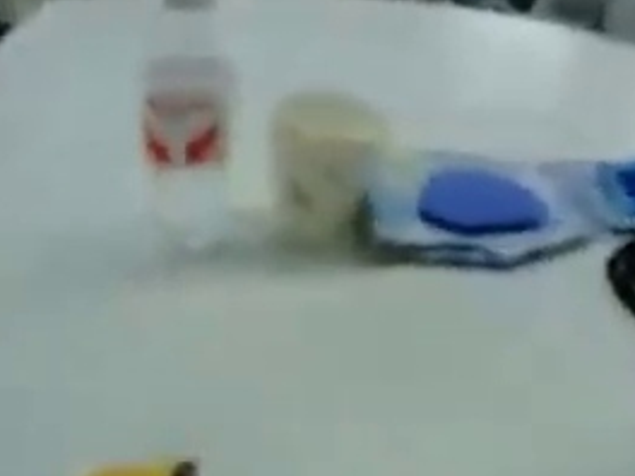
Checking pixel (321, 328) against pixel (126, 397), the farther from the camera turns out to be pixel (321, 328).
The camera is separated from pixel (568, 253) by 14.2 in.
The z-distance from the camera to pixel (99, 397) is 9.1 in.
